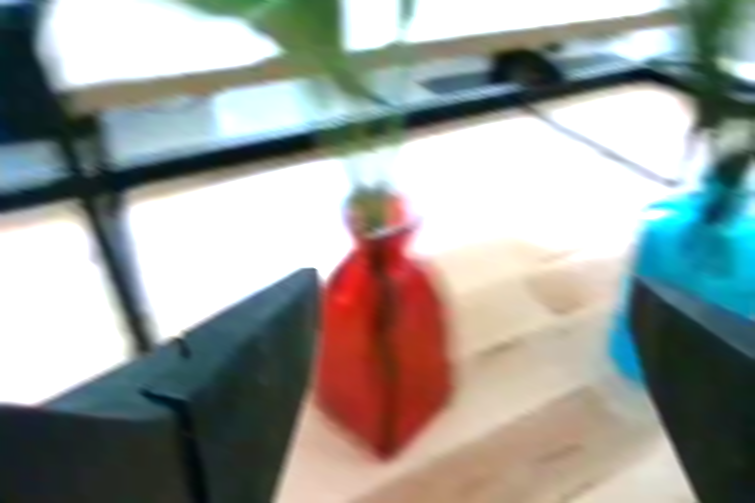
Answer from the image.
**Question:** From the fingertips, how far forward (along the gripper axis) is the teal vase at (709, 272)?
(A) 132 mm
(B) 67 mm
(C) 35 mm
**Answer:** (A)

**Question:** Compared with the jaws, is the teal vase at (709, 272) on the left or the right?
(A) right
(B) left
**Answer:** (A)

